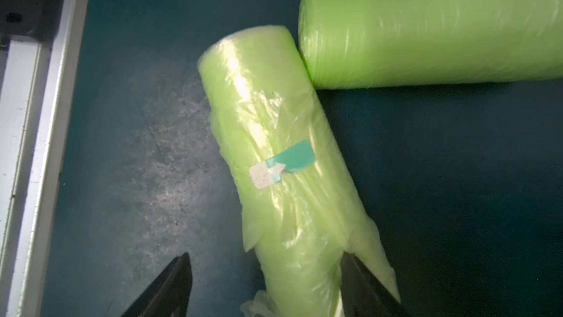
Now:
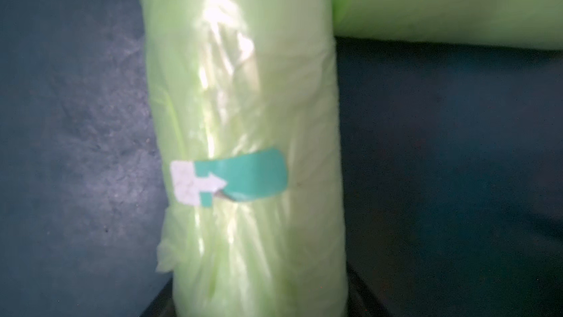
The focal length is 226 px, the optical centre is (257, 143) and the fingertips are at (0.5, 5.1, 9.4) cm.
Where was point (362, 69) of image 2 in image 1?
[337, 108]
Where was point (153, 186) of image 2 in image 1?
[206, 193]
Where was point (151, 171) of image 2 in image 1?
[204, 183]
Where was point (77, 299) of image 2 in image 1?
[156, 274]
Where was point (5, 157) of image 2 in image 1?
[123, 177]
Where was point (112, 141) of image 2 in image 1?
[182, 164]
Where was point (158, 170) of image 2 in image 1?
[209, 182]
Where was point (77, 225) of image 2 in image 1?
[159, 220]
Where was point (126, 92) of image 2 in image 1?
[191, 134]
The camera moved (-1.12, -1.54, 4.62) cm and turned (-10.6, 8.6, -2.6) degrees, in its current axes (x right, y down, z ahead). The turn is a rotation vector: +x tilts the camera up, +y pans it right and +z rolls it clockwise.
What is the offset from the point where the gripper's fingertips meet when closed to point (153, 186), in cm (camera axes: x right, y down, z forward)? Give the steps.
Same point in image 1: (206, 193)
Lens distortion: small
Without the rotation = (206, 193) rotated by (10.6, -8.6, 2.6) degrees = (169, 148)
Parallax in y = 148 - 186 = -38 px
Pixels from centre = 148 - 143 = 5 px
Depth = (focal length * move down - pixels from centre * move ahead) / parallax = (226 * (-1.54) - 5 * 4.62) / (-38) = (-348.04 - 23.1) / (-38) = -371.14 / (-38) = 9.8 cm
Right of the camera = (x - centre x) * depth / focal length = (153 - 257) * 9.8 / 226 = -4.5 cm
Down from the camera = (y - centre y) * depth / focal length = (186 - 143) * 9.8 / 226 = 1.9 cm
Offset = (right, down, depth) - fingertips = (-4.5, 1.9, 9.8) - (0.5, 5.1, 9.4) = (-5.0, -3.2, 0.4) cm
Between the fingers? no
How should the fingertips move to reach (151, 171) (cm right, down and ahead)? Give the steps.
Same point in image 1: (204, 183)
Lens distortion: small
Without the rotation = (204, 183) rotated by (10.6, -8.6, 2.6) degrees = (167, 138)
Parallax in y = 138 - 171 = -33 px
Pixels from centre = 138 - 143 = -5 px
Depth = (focal length * move down - pixels from centre * move ahead) / parallax = (226 * (-1.54) - (-5) * 4.62) / (-33) = (-348.04 - (-23.1)) / (-33) = -324.94 / (-33) = 9.8 cm
Right of the camera = (x - centre x) * depth / focal length = (151 - 257) * 9.8 / 226 = -4.6 cm
Down from the camera = (y - centre y) * depth / focal length = (171 - 143) * 9.8 / 226 = 1.2 cm
Offset = (right, down, depth) - fingertips = (-4.6, 1.2, 9.8) - (0.5, 5.1, 9.4) = (-5.1, -3.9, 0.4) cm
Between the fingers? no
